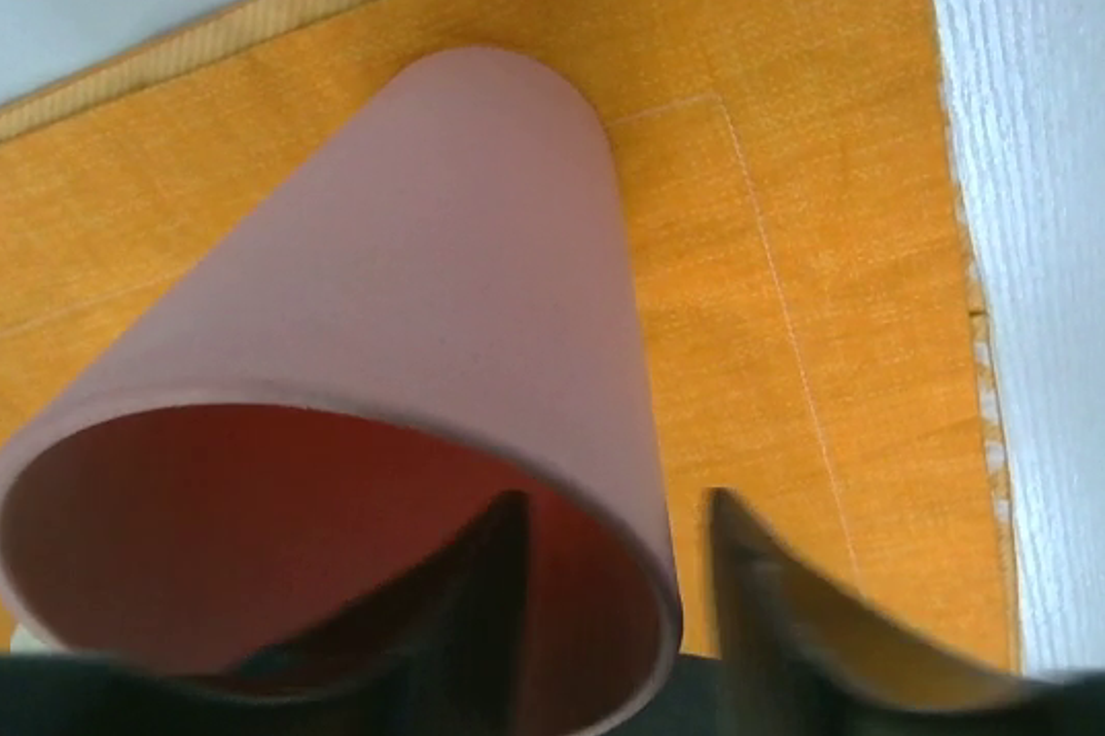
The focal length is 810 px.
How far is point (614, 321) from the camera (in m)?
0.122
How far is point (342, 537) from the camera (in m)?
0.140
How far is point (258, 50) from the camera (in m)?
0.185
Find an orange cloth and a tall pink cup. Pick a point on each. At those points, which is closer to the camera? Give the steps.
Orange cloth: pixel (747, 40), depth ≈ 17.9 cm
Tall pink cup: pixel (404, 344), depth ≈ 8.7 cm
Depths: 8.7 < 17.9
Answer: tall pink cup
